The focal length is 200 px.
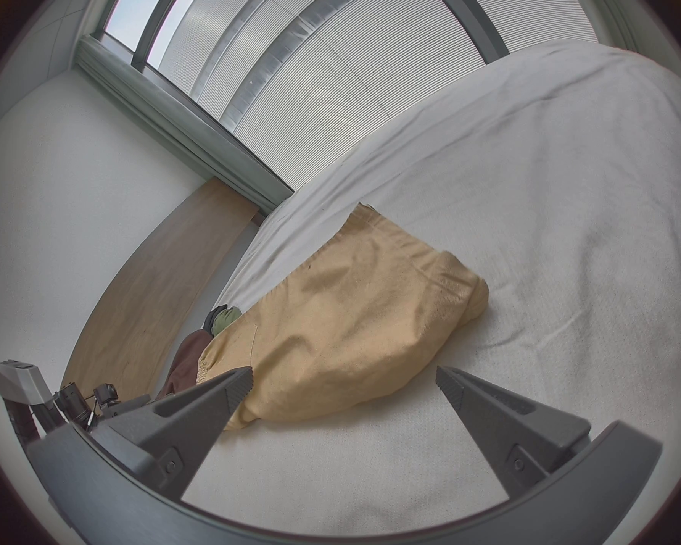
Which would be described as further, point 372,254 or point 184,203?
point 184,203

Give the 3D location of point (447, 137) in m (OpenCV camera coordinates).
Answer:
(0.193, -0.242, 0.285)

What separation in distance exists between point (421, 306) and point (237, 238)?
120.0cm

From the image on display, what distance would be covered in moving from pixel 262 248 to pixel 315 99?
814mm

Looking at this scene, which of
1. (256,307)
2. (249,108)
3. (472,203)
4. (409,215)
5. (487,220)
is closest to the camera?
(487,220)

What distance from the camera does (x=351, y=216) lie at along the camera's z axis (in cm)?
29.4

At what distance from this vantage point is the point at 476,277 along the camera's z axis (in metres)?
0.109

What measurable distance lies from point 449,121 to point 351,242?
362 millimetres

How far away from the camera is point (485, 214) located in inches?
6.11

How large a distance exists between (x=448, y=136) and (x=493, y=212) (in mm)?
241

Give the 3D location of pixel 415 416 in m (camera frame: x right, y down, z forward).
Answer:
(0.049, 0.095, 0.108)

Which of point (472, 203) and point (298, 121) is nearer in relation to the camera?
point (472, 203)

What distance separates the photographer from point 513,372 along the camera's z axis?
0.082 metres

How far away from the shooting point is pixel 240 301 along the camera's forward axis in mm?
554

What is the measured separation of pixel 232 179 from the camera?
108.4 cm

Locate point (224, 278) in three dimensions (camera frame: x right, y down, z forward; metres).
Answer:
(-0.615, 0.031, 0.963)

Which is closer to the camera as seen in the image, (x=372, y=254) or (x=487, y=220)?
(x=487, y=220)

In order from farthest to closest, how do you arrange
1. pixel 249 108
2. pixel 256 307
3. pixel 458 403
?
pixel 249 108 > pixel 256 307 > pixel 458 403

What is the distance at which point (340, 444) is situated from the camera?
5.08 inches

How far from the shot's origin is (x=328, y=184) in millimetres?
648

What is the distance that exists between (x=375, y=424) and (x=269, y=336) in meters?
0.175

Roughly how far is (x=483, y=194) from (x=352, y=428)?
25.0 cm

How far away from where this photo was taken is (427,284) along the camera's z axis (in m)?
0.124
